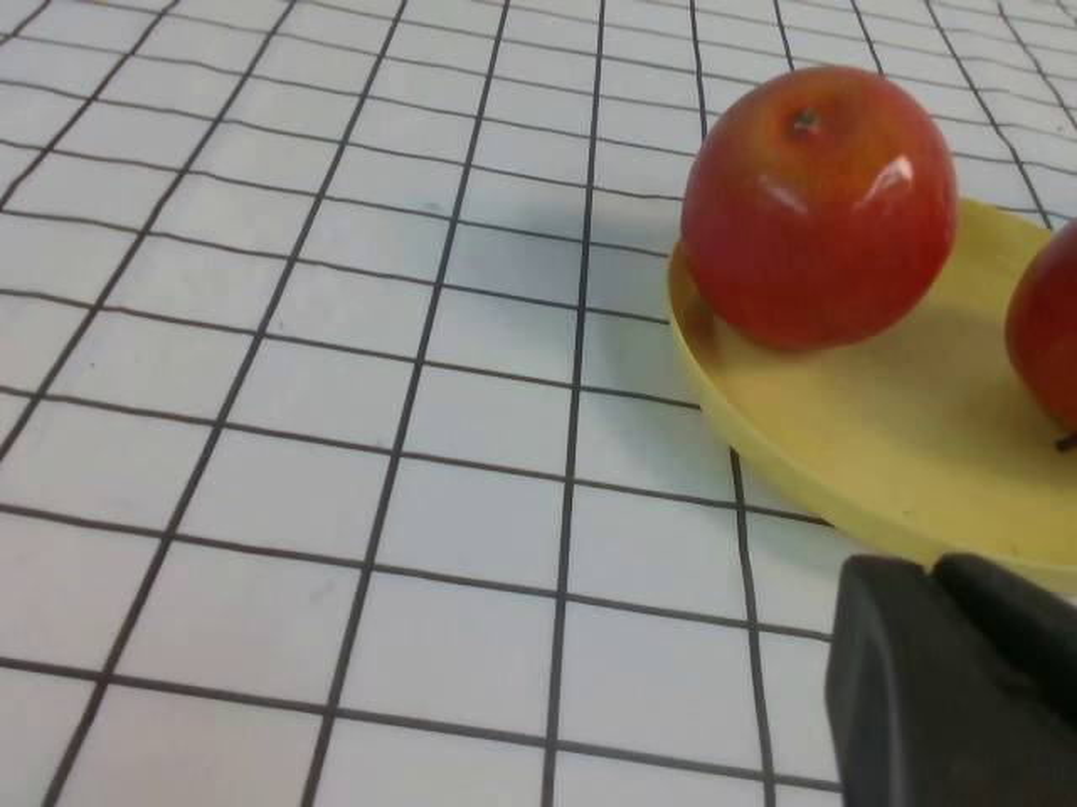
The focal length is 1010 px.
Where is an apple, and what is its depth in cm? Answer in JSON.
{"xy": [820, 184], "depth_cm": 27.9}
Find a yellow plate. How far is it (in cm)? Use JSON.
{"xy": [875, 441], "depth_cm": 30.8}
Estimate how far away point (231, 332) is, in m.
0.31
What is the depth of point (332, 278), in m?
0.33
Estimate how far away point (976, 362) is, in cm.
34.4
